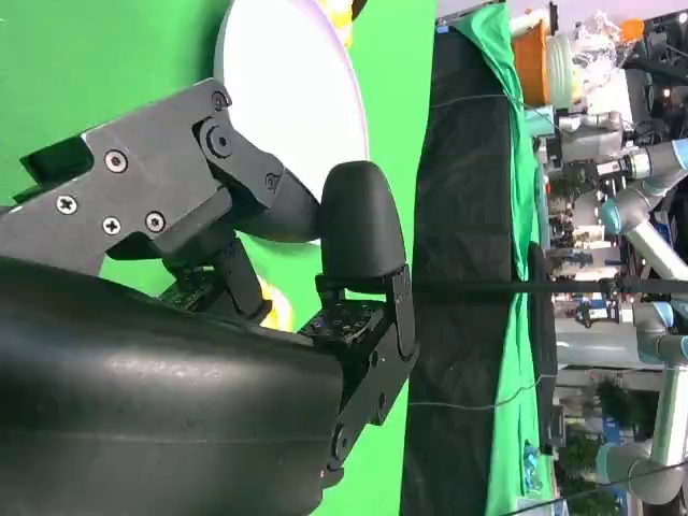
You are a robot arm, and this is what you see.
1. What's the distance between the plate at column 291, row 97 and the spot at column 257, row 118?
Straight line: 0.057 metres.
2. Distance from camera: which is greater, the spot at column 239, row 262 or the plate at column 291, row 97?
The plate at column 291, row 97 sits farther back.
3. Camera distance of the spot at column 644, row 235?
1.045 metres from the camera.
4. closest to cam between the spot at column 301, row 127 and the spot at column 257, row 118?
The spot at column 257, row 118 is nearer.
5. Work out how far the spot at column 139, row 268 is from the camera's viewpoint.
It's 0.234 metres away.
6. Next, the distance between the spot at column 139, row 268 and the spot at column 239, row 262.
0.125 metres or so.
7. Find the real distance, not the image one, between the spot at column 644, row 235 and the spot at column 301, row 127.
Close to 1.041 metres.
